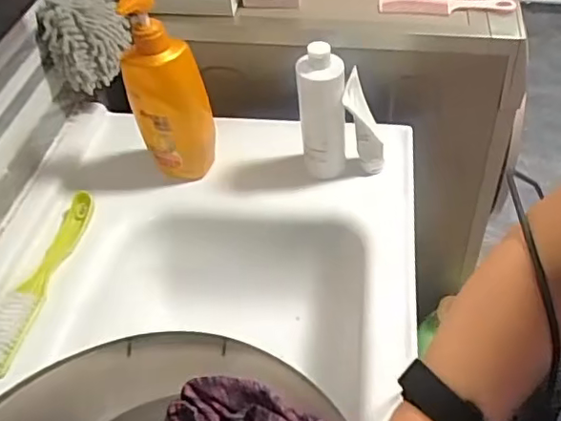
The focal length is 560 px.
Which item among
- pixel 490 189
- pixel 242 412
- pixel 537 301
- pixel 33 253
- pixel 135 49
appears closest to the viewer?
pixel 537 301

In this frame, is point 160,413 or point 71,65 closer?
point 160,413

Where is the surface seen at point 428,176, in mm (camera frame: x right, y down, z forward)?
(279, -64, 1008)

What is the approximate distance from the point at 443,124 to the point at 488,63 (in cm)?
14.5

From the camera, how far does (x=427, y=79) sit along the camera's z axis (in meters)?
0.866

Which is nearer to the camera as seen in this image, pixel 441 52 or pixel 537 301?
pixel 537 301

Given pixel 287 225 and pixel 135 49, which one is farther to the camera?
pixel 287 225

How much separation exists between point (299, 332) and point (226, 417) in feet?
0.694

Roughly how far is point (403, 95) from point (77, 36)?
48.3cm

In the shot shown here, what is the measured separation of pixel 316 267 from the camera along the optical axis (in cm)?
77.9

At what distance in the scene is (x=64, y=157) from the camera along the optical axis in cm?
83.8

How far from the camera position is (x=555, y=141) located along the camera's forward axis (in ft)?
6.349

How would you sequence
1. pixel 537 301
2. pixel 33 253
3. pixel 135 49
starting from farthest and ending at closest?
pixel 33 253 → pixel 135 49 → pixel 537 301

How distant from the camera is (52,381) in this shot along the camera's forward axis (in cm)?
57.7

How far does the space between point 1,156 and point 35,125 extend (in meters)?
0.082

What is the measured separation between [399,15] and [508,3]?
177mm

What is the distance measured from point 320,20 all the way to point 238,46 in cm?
13.2

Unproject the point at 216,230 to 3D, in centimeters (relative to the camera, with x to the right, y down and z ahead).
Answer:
(-8.3, 2.5, 80.0)

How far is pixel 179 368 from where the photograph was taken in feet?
2.001

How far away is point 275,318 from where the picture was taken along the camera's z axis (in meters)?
0.810

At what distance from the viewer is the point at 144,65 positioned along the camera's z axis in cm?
67.5

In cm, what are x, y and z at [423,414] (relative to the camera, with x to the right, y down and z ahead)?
(9.2, 13.0, 35.5)

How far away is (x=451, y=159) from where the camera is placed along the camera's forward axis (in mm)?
977
